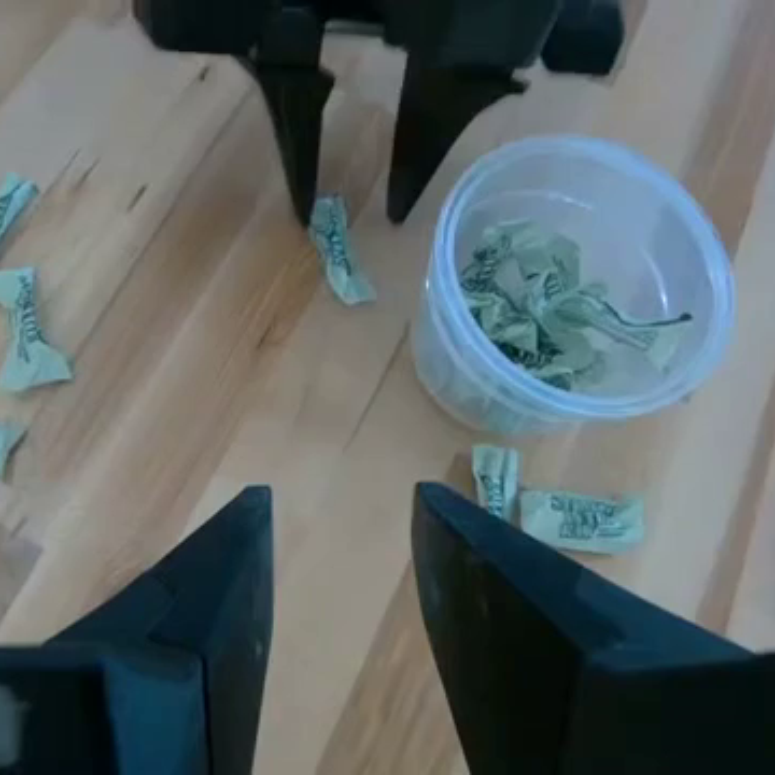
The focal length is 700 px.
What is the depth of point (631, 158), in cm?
25.3
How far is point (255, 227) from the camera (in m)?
0.33
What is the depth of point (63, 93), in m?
0.34
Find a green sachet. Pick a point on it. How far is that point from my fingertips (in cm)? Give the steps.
Where the fingertips would meet: pixel (351, 517), depth ≈ 11.0 cm
Green sachet: pixel (35, 364), depth ≈ 28.5 cm
Ahead = object depth - fingertip depth = 28.5 - 11.0 = 17.5 cm
Right of the fingertips ≈ -11.3 cm
Down from the fingertips ≈ -3.1 cm
Distance = √(ahead² + right² + down²) = √(17.5² + (-11.3)² + (-3.1)²) = 21.1 cm
